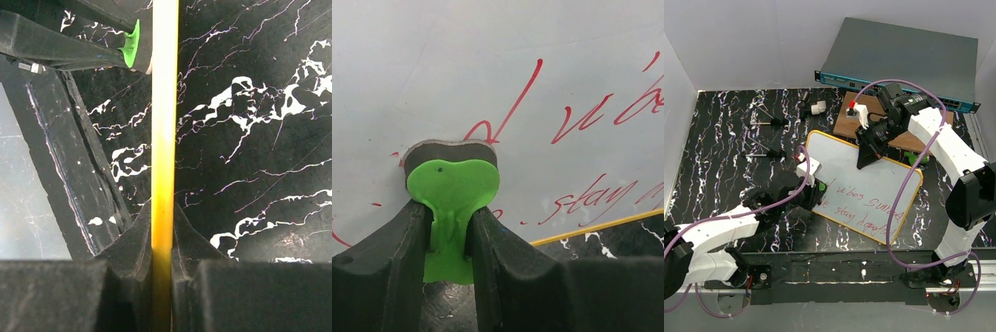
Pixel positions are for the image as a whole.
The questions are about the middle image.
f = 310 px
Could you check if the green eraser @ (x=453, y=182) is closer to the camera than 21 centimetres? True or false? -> true
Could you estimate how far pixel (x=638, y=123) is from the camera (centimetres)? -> About 16.4 centimetres from the camera.
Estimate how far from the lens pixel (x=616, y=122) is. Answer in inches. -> 6.2 inches, roughly.
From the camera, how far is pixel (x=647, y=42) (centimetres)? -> Roughly 12.6 centimetres.
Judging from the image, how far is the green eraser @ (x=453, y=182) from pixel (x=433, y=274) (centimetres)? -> Just about 5.4 centimetres.
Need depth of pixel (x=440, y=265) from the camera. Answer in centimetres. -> The camera is 13.9 centimetres from pixel (x=440, y=265).
